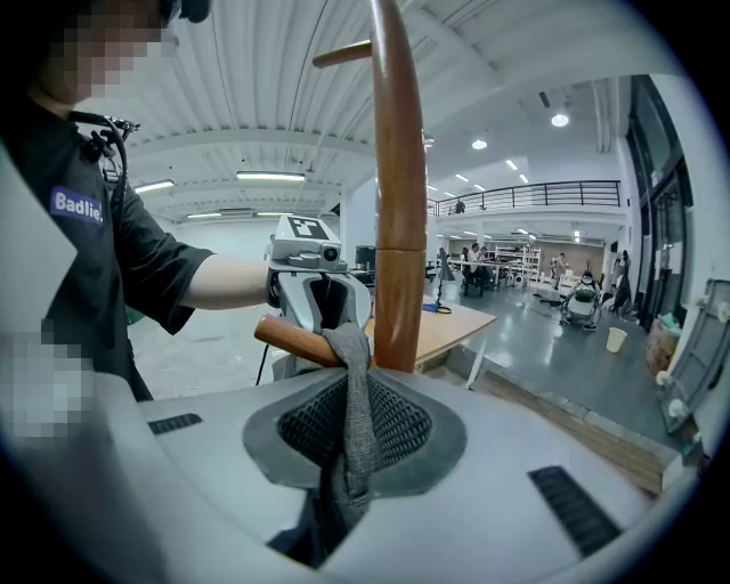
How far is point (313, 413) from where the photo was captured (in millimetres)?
70

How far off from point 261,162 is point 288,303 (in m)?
3.936

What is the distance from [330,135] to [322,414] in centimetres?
311.9

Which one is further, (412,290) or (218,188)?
(218,188)

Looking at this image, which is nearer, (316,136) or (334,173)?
(316,136)

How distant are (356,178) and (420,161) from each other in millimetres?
4135

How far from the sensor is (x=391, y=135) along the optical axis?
8.2 centimetres

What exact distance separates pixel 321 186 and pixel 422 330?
431.8 cm

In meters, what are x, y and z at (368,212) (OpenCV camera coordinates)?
(0.097, -1.933, 4.189)

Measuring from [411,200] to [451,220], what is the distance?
5.621 meters

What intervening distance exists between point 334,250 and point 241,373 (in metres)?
2.127

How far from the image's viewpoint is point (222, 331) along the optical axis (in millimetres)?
2377

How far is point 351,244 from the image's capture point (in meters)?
4.237

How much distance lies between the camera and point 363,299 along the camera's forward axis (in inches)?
6.97

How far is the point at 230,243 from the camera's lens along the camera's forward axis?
4673 millimetres

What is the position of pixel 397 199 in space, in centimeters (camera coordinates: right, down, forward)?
(1.8, -4.9, 8.8)

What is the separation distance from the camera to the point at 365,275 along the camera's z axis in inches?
117.00

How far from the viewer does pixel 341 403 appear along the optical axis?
94mm

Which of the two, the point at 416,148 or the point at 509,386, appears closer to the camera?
the point at 416,148

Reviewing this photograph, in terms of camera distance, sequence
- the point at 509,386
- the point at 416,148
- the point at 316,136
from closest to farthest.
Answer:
the point at 416,148, the point at 509,386, the point at 316,136

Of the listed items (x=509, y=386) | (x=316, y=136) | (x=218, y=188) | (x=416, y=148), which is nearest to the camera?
(x=416, y=148)

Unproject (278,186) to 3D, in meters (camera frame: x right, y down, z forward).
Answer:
(-2.033, -2.396, 3.454)

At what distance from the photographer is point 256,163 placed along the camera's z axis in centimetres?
257.1
